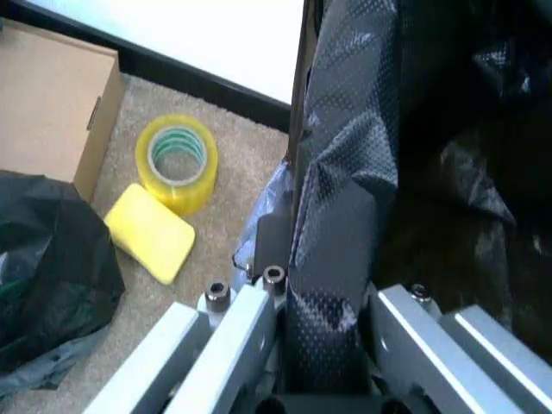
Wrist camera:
- How far away does the point at x=105, y=377 sit from the point where this was shot? Roughly is fine.
- 34 cm
- How far away does the yellow sponge located at x=151, y=233 sit from the point where this was shot? Roughly is fine.
- 39 cm
- How far away does the point at x=185, y=183 sit from the point where this was shot? Roughly is fine.
- 42 cm
- How far away does the point at x=142, y=75 sit from the point where this was shot? Roughly is fine.
- 52 cm
- How far away does the point at x=13, y=79 sit from the point where this was shot? Roughly is fine.
- 39 cm
